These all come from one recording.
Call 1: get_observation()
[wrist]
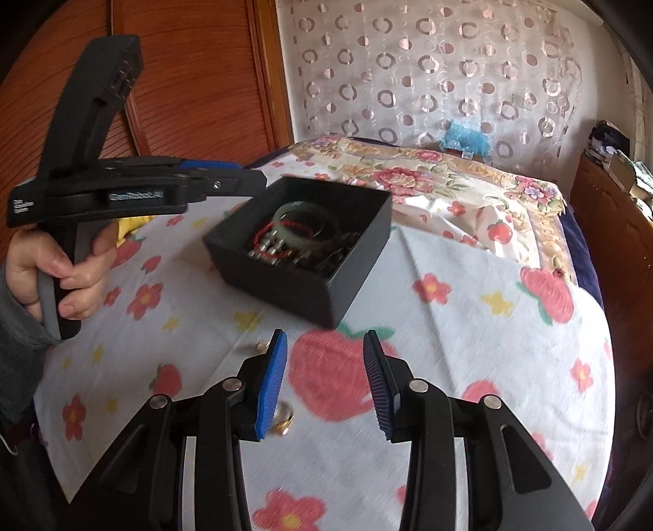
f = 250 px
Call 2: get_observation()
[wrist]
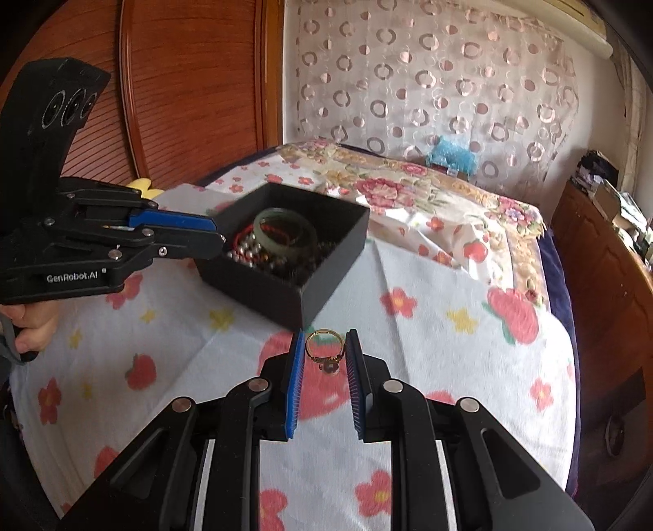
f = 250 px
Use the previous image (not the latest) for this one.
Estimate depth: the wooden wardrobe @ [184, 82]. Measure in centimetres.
63.0

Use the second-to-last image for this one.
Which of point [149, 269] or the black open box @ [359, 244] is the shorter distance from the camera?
black open box @ [359, 244]

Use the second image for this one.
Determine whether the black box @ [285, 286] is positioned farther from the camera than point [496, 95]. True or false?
false

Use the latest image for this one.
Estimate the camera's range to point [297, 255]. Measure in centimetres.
24.4

